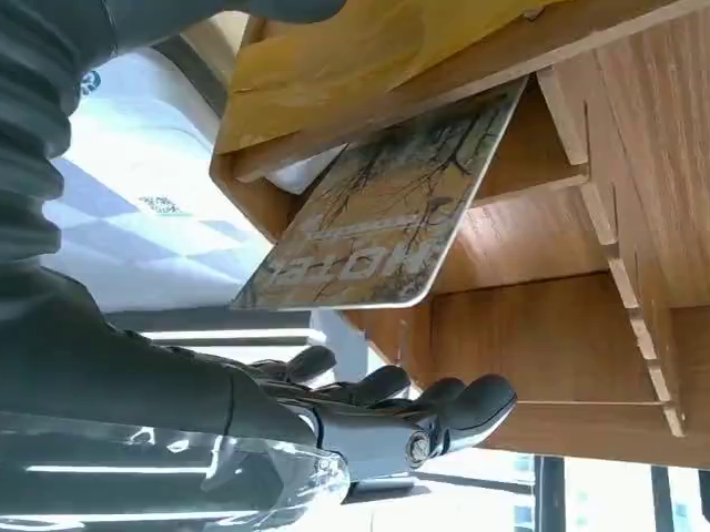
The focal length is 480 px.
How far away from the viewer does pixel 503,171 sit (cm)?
11.5 cm
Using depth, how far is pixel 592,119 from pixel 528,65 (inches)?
1.2 in
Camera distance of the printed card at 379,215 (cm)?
10.3 cm
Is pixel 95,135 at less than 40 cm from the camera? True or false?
True
